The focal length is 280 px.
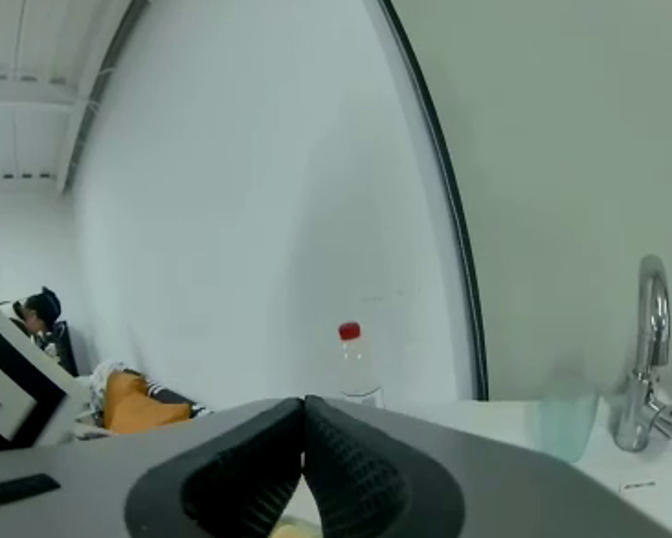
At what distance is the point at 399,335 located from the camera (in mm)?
498

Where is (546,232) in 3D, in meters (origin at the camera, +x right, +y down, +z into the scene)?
(0.424, -0.070, 0.496)

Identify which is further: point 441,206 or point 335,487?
point 441,206

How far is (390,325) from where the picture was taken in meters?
0.51

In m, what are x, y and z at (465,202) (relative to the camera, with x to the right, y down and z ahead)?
(0.280, -0.139, 0.569)

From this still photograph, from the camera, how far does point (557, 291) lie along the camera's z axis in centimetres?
49.6

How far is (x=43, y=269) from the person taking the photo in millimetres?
2523

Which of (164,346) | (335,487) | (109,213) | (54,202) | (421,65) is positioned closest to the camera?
(335,487)

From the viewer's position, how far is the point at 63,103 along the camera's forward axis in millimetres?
1452

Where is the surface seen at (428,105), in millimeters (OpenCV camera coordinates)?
(217, -365, 565)

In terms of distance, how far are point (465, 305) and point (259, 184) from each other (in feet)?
1.81

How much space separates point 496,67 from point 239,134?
648 millimetres

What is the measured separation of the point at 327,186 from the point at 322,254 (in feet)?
0.46

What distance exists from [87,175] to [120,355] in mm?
1607

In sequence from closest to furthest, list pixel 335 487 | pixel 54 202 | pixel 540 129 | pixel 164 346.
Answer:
pixel 335 487 → pixel 540 129 → pixel 164 346 → pixel 54 202

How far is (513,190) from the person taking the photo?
1.695 ft

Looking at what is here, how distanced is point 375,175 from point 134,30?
1.97 metres

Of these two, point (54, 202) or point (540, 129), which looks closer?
point (540, 129)

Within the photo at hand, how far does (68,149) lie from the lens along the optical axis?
205.6cm

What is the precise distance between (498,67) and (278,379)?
0.91 meters

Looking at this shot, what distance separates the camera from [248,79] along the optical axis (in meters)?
0.64

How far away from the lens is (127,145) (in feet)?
3.87

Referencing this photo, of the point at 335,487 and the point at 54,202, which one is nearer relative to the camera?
the point at 335,487
